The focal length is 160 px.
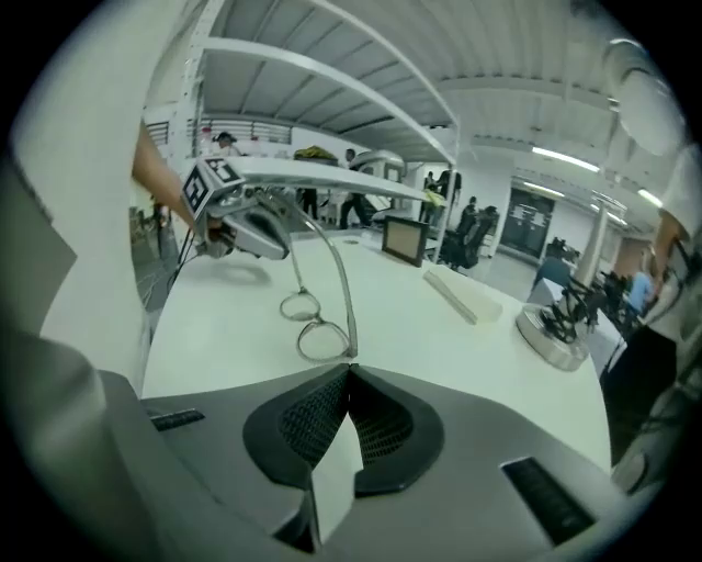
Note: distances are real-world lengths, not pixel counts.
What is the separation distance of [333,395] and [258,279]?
263 mm

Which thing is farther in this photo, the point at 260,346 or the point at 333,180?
the point at 333,180

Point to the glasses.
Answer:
[325, 343]

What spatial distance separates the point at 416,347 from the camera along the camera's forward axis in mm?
175

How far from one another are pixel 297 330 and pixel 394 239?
379 mm

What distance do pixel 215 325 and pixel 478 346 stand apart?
1.098ft

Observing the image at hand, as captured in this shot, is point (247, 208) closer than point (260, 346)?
No

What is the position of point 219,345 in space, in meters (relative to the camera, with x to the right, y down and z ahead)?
(-0.142, 0.070, 0.145)

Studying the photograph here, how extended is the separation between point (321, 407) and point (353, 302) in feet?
0.591

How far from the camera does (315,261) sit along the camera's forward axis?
38.4cm

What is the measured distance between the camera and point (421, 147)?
41.24 inches

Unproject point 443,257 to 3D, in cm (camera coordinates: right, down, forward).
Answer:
(131.6, -32.9, 216.7)

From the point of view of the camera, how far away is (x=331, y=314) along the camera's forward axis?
0.216 meters

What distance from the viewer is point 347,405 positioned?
0.315ft

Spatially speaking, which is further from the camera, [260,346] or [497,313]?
[497,313]

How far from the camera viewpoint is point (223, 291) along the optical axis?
23.2 cm

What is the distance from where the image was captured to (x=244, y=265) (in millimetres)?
329

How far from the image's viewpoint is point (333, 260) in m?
0.399
